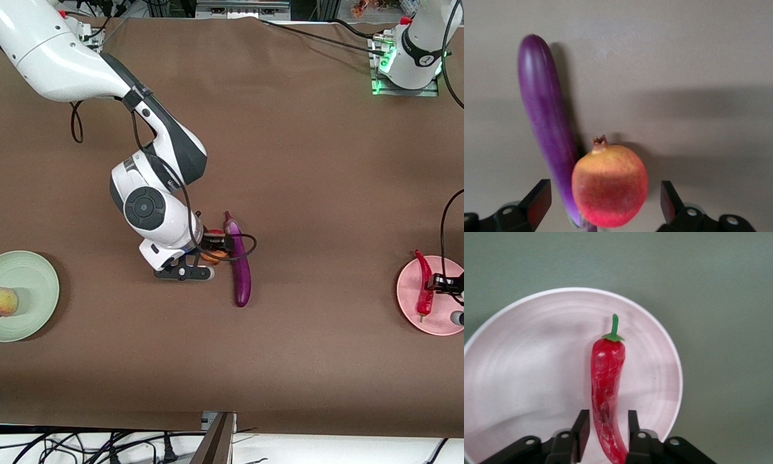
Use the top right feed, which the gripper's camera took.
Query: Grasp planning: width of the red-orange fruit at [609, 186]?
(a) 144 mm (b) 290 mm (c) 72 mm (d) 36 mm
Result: c
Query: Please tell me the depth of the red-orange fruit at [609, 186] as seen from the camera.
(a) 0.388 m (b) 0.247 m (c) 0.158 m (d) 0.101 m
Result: c
